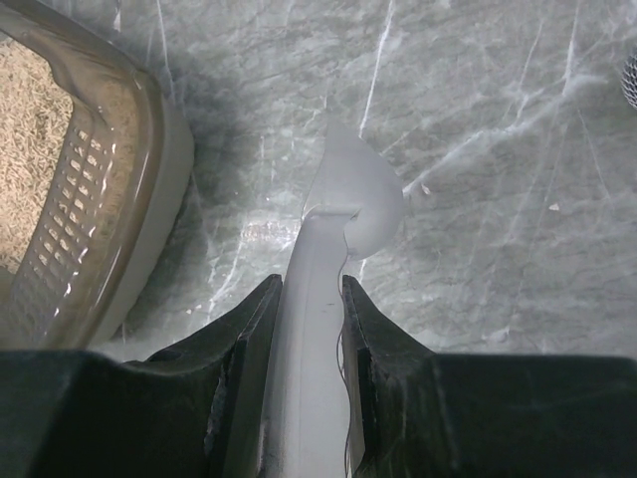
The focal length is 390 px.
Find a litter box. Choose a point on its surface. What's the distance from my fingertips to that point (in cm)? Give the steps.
Where the fingertips would meet: pixel (311, 285), depth ≈ 14.9 cm
Litter box: pixel (124, 163), depth ≈ 24.0 cm
Ahead = object depth - fingertip depth = 24.0 - 14.9 = 9.1 cm
Right of the fingertips ≈ -11.9 cm
Down from the fingertips ≈ -6.4 cm
Distance = √(ahead² + right² + down²) = √(9.1² + (-11.9)² + (-6.4)²) = 16.3 cm
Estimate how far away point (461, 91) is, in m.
0.25
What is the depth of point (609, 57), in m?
0.23
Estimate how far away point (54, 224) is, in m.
0.26
